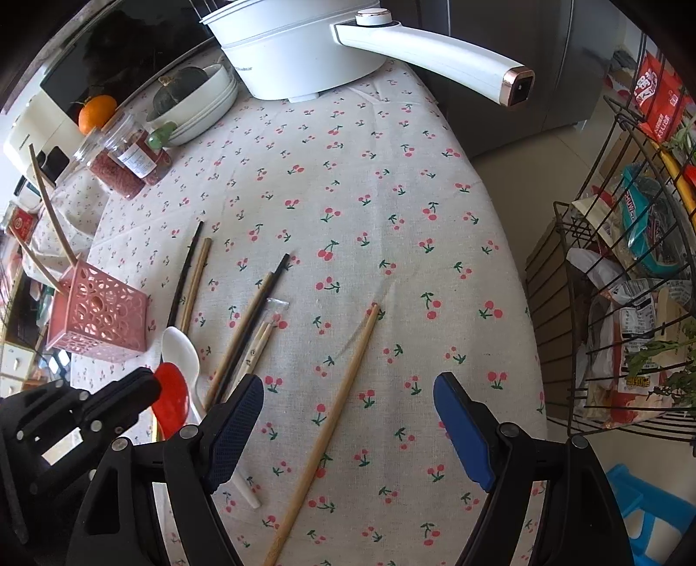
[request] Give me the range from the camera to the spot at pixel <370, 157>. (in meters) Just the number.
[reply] 0.223
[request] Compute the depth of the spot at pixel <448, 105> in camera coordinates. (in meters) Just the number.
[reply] 0.366
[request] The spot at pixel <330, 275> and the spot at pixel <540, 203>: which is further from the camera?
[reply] spot at pixel <540, 203>
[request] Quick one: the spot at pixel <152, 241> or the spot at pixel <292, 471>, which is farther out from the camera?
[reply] spot at pixel <152, 241>
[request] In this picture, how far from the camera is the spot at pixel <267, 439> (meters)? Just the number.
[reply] 0.166
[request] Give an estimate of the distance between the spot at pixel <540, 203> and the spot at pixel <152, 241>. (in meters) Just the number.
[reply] 0.755
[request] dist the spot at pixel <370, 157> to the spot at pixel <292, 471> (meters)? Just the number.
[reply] 0.267
